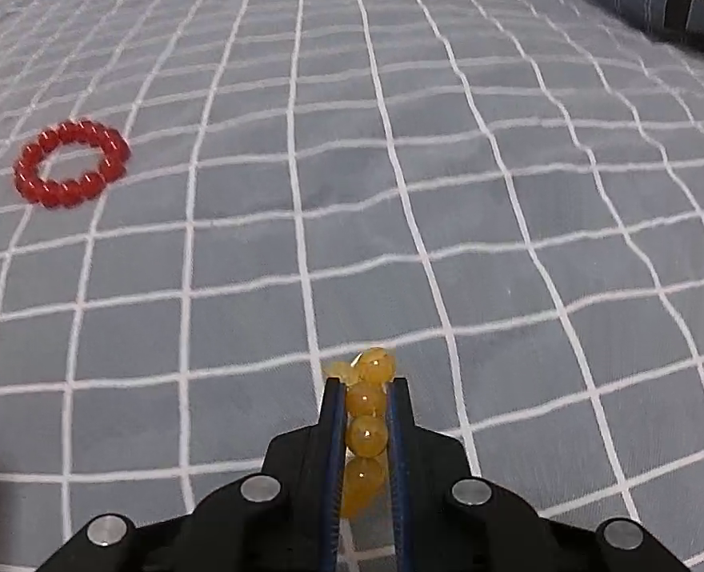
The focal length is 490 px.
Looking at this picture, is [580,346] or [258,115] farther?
[258,115]

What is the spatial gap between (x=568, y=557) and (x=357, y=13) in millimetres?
379

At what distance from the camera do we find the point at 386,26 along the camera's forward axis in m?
0.32

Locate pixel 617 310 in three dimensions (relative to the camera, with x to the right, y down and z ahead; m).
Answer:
(0.106, 0.010, 0.177)

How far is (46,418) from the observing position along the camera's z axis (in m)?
0.16

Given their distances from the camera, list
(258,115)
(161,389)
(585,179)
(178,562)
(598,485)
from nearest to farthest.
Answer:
(178,562), (598,485), (161,389), (585,179), (258,115)

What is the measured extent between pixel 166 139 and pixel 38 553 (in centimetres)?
21.0

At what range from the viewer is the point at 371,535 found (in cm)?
14.0

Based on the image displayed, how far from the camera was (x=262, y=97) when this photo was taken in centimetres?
26.7

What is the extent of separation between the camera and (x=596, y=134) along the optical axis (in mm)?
233

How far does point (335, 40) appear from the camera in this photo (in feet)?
1.01

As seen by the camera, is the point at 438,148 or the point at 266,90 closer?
the point at 438,148

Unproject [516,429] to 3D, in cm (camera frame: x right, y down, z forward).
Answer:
(5.6, 4.9, 15.6)

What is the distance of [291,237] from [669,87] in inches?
10.64

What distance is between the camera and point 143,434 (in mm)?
158

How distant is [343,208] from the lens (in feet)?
0.70

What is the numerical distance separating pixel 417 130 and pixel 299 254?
0.309 feet

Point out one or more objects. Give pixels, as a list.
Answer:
- red bracelet (71, 162)
- yellow bead bracelet (362, 431)
